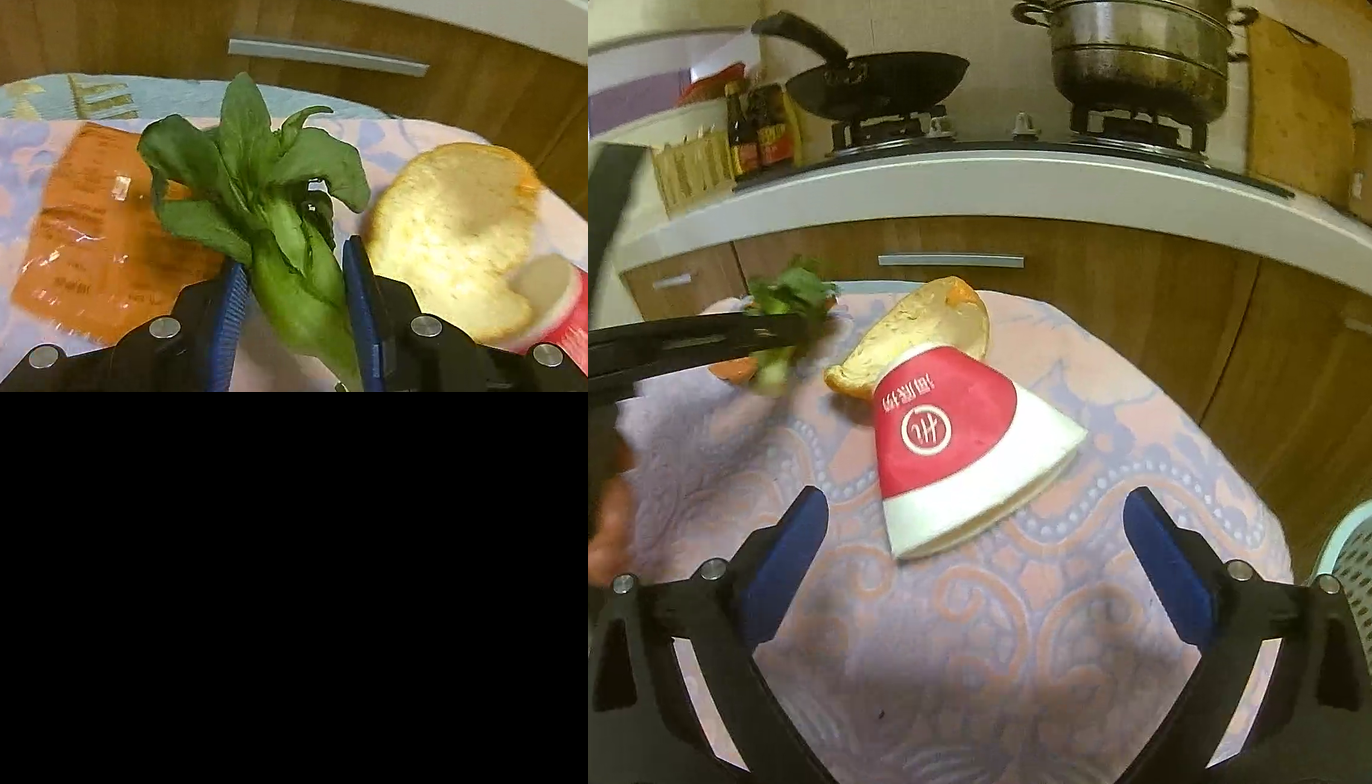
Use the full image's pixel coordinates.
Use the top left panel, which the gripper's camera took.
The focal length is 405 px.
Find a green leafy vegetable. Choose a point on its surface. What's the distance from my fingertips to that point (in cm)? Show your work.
Where the fingertips would meet: pixel (296, 256), depth ≈ 13.1 cm
Green leafy vegetable: pixel (278, 209), depth ≈ 10.9 cm
Forward = object depth − fingertip depth = 10.9 − 13.1 = -2.2 cm
Right of the fingertips ≈ -0.5 cm
Down from the fingertips ≈ -1.9 cm
Distance = √(forward² + right² + down²) = √((-2.2)² + (-0.5)² + (-1.9)²) = 2.9 cm
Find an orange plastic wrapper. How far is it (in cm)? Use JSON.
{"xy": [93, 236], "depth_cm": 13.1}
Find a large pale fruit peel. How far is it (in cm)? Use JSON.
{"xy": [456, 236], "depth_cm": 16.6}
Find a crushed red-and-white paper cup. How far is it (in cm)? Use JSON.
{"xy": [568, 321], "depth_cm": 11.7}
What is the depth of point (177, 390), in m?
0.06
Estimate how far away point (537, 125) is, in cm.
36.3
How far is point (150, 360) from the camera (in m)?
0.07
